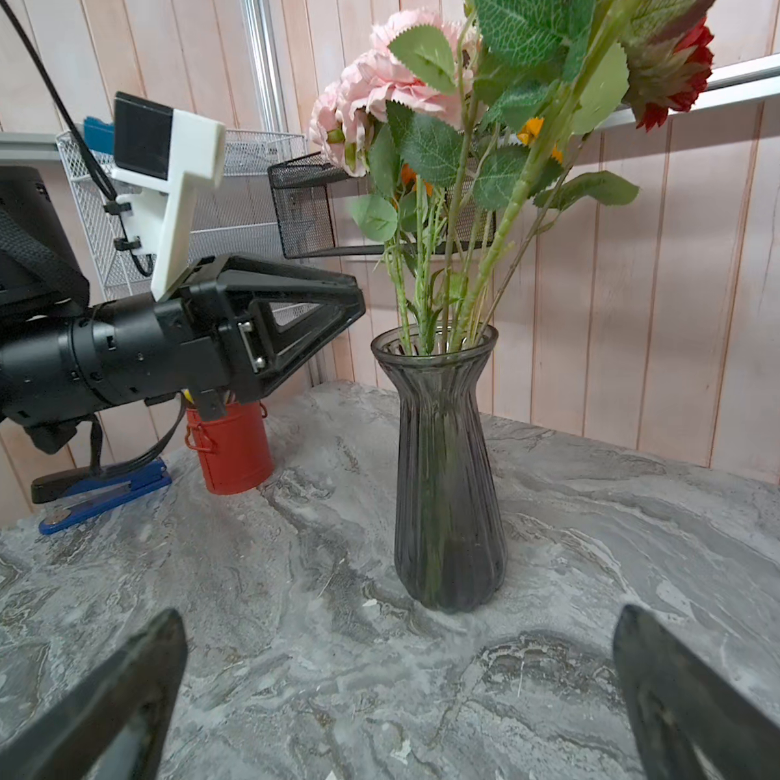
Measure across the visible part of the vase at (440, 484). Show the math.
True span: about 20.6 cm
Endpoints: (435, 354), (445, 611)
Apparent span = sqrt((445 - 435)^2 + (611 - 354)^2) = 257 px
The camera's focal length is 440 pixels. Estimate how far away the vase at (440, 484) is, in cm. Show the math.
Depth = focal length * true span / apparent span = 440 * 20.6 / 257 = 35.3 cm
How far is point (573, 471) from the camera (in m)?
0.542
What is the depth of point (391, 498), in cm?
53.2
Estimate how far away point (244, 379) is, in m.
0.248
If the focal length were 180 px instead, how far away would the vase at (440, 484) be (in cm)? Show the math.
Depth = focal length * true span / apparent span = 180 * 20.6 / 257 = 14.4 cm
